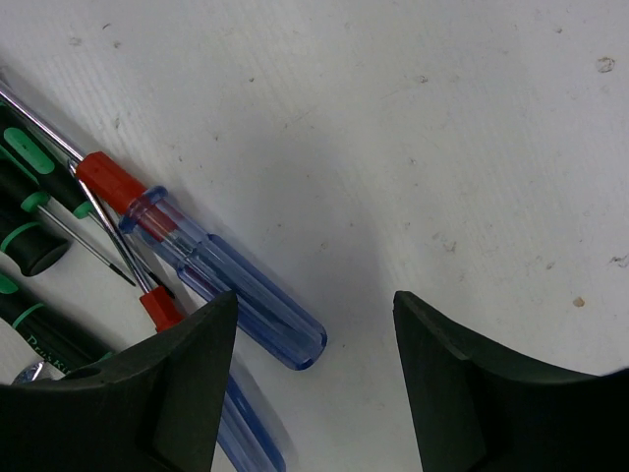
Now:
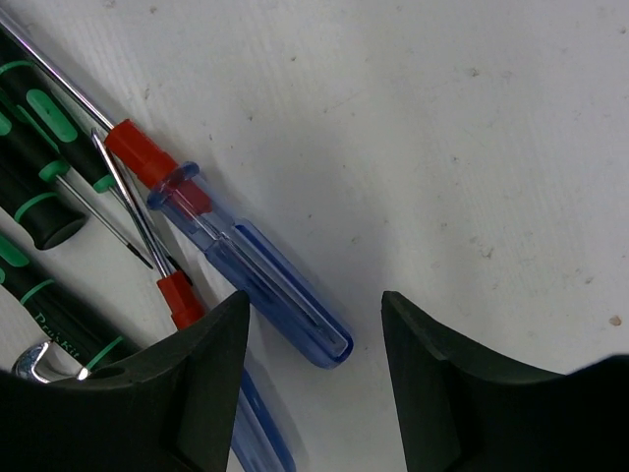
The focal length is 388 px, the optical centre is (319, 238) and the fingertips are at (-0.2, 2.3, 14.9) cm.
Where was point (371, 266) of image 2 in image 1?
[341, 269]
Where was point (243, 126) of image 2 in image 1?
[209, 146]
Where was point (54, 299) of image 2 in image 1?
[44, 322]
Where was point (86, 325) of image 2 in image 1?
[76, 344]
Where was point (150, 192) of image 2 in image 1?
[121, 217]
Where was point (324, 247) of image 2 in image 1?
[294, 254]
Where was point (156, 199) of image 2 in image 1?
[127, 223]
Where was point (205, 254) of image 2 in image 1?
[176, 270]
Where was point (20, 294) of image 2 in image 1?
[11, 319]
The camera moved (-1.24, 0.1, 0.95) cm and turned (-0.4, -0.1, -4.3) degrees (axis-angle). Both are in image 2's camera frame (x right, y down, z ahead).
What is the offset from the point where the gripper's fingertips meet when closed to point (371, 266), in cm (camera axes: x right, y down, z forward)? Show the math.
In image 1: (341, 269)
Lens distortion: small
Without the rotation = (341, 269) rotated by (0.4, 0.1, 4.3) degrees = (339, 268)
Disparity in x = 339 − 371 = -32 px
Pixels from centre = 339 − 319 = 20 px
Depth = (focal length × move right − pixels from centre × move ahead) ÷ disparity = (388 × (-1.24) − 20 × 0.95) ÷ (-32) = (-481.12 − 19) ÷ (-32) = -500.12 ÷ (-32) = 15.6 cm
Right of the camera = (x − centre x) × depth ÷ focal length = (371 − 319) × 15.6 ÷ 388 = 2.1 cm
Down from the camera = (y − centre y) × depth ÷ focal length = (266 − 238) × 15.6 ÷ 388 = 1.1 cm
Offset = (right, down, depth) − fingertips = (2.1, 1.1, 15.6) − (-0.2, 2.3, 14.9) = (2.3, -1.2, 0.7) cm
Would the fingertips close on that exact spot? maybe
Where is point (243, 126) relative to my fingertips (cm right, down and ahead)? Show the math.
In image 1: (209, 146)
Lens distortion: small
Without the rotation = (209, 146) rotated by (0.4, 0.1, 4.3) degrees = (217, 135)
Disparity in x = 217 − 243 = -26 px
Pixels from centre = 217 − 319 = -102 px
Depth = (focal length × move right − pixels from centre × move ahead) ÷ disparity = (388 × (-1.24) − (-102) × 0.95) ÷ (-26) = (-481.12 − (-96.9)) ÷ (-26) = -384.22 ÷ (-26) = 14.8 cm
Right of the camera = (x − centre x) × depth ÷ focal length = (243 − 319) × 14.8 ÷ 388 = -2.9 cm
Down from the camera = (y − centre y) × depth ÷ focal length = (126 − 238) × 14.8 ÷ 388 = -4.3 cm
Offset = (right, down, depth) − fingertips = (-2.9, -4.3, 14.8) − (-0.2, 2.3, 14.9) = (-2.7, -6.6, -0.1) cm
Would the fingertips close on that exact spot? no
